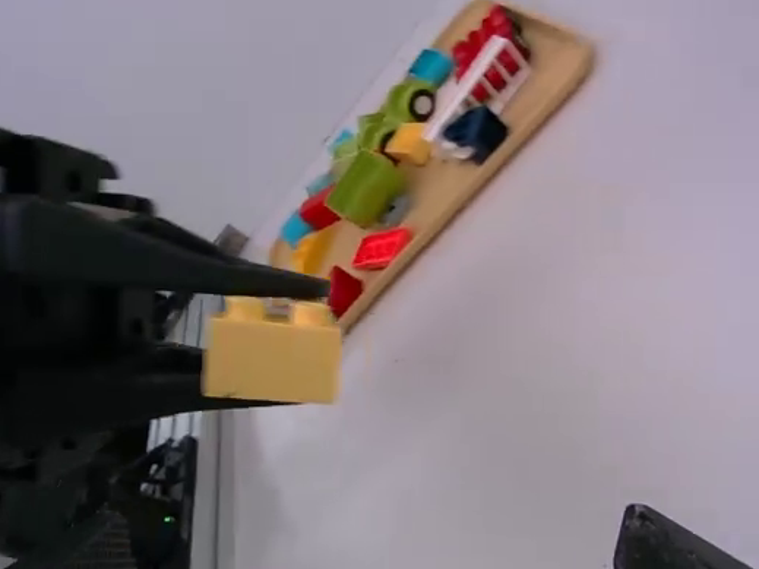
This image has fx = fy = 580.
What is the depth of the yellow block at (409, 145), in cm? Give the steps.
Physical size ≈ 3.7 cm
Endpoints: (405, 159), (418, 123)
Size in pixels = sqrt((418 - 405)^2 + (159 - 123)^2) = 38 px
Depth = focal length * physical size / size in pixels = 580 * 3.7 / 38 = 56.5 cm
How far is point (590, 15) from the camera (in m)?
0.444
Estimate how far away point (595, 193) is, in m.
0.353
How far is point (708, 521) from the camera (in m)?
0.225
